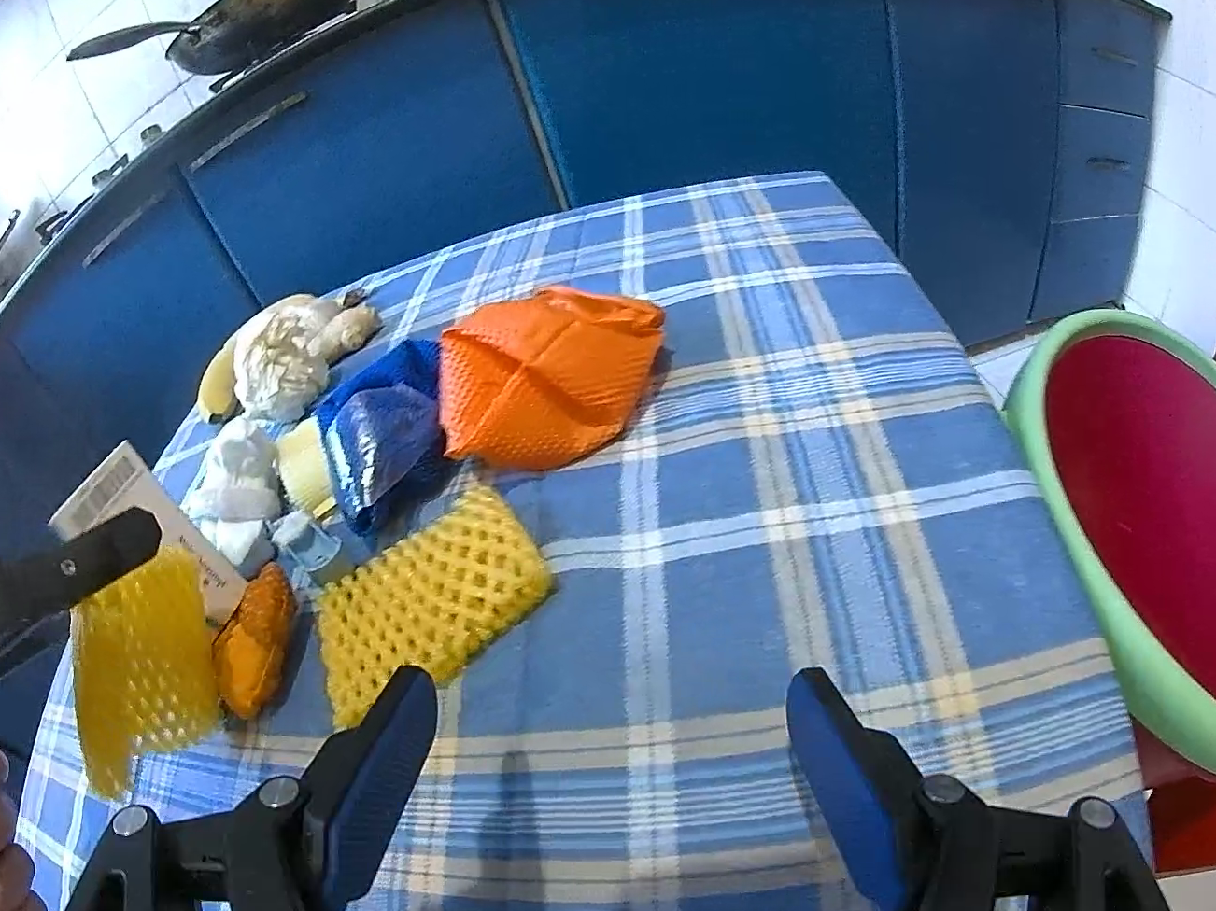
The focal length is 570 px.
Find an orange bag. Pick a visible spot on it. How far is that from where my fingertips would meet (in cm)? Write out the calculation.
Where the fingertips would meet: at (622, 681), depth ≈ 12.9 cm
Orange bag: at (545, 375), depth ≈ 20.7 cm
Ahead = object depth - fingertip depth = 20.7 - 12.9 = 7.8 cm
Right of the fingertips ≈ -2.8 cm
Down from the fingertips ≈ -9.1 cm
Straight-line distance = sqrt(ahead^2 + right^2 + down^2) = sqrt(7.8^2 + (-2.8)^2 + (-9.1)^2) = 12.3 cm
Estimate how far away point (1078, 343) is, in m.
0.209
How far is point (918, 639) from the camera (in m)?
0.147
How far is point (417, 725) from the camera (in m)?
0.108
